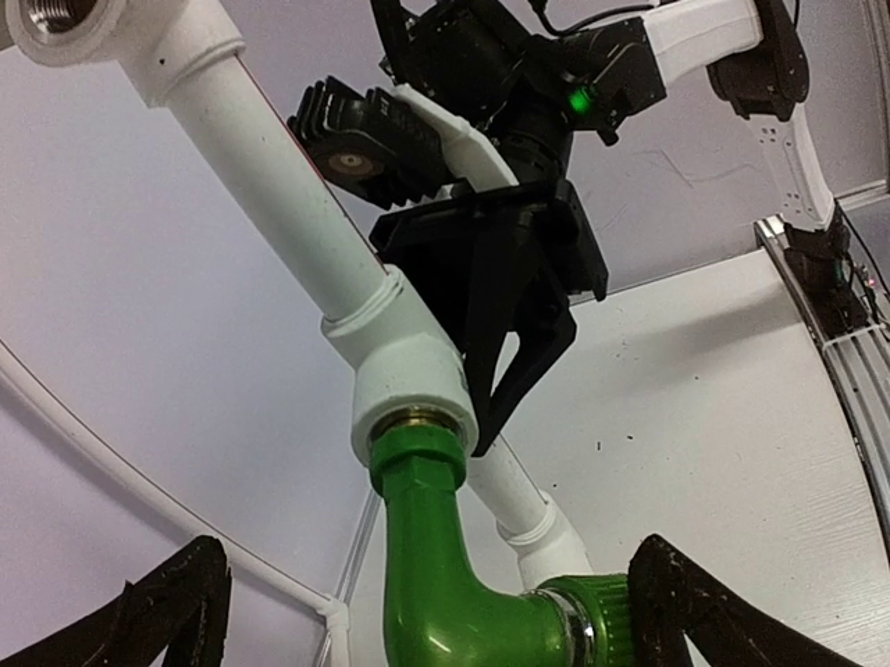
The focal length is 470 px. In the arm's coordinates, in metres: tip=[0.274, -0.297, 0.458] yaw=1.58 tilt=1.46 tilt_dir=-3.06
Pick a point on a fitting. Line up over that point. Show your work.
Fitting: pixel (406, 403)
Going straight down, the gripper lands at: (447, 573)
Offset right in the image: about -0.004 m
Offset up in the image: about 0.046 m
Image right, in the arm's axes = (cos(yaw), sin(yaw)) = (cos(1.58), sin(1.58)) = (-0.009, 1.000)
Image up, in the arm's axes = (-sin(yaw), cos(yaw)) = (-1.000, -0.009)
Move = offset right * image right + offset up * image up = -0.004 * (-0.009, 1.000) + 0.046 * (-1.000, -0.009) = (-0.046, -0.004) m
Goal = tip + move = (0.274, -0.297) + (-0.046, -0.004) = (0.228, -0.301) m
Distance to move = sqrt((-0.046)^2 + (-0.004)^2) = 0.046 m
Already lined up (within 0.02 m)? 0.046 >= 0.02, so no
